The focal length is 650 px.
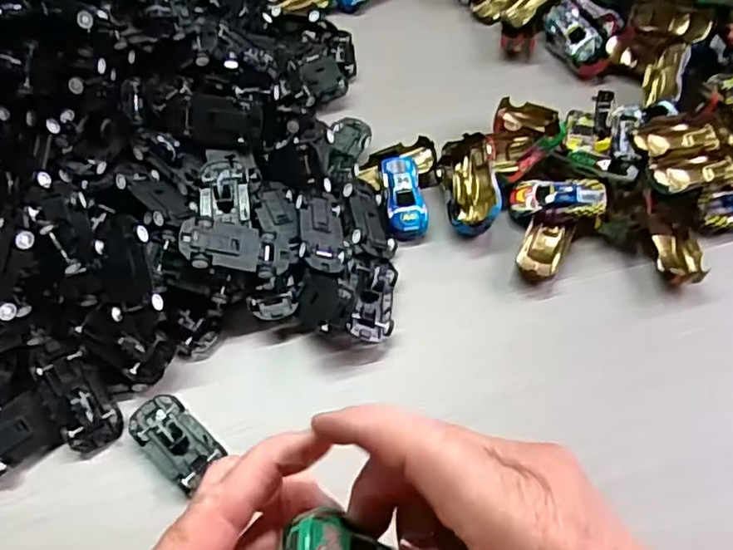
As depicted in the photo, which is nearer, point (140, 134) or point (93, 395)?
point (93, 395)

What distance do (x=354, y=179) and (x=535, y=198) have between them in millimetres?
125

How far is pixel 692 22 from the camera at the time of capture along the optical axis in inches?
20.65

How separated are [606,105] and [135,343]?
14.20 inches

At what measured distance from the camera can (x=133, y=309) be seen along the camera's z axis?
0.360m

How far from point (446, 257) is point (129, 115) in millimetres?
232

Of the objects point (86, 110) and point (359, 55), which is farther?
point (359, 55)

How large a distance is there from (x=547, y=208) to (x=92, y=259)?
288 mm

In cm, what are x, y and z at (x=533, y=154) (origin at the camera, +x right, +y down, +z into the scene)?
(11.5, -8.2, 44.2)

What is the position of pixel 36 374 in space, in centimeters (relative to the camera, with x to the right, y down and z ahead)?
(-18.1, 5.5, 35.5)

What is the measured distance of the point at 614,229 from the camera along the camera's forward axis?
0.423 metres

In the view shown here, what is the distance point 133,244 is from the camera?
357mm

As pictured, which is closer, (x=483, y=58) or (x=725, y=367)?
(x=725, y=367)

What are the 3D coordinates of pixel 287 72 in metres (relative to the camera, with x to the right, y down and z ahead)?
(-0.063, -0.160, 0.512)

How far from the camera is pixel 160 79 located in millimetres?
447

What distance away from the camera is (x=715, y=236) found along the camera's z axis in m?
0.443

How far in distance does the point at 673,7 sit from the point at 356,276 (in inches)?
14.29

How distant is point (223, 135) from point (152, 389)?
0.173 meters

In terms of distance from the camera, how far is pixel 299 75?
0.512 metres

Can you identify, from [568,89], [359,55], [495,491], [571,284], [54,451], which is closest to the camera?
[495,491]

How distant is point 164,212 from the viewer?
1.304ft

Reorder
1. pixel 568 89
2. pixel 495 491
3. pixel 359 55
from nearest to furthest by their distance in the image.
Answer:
1. pixel 495 491
2. pixel 568 89
3. pixel 359 55

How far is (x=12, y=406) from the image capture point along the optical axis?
1.159 ft
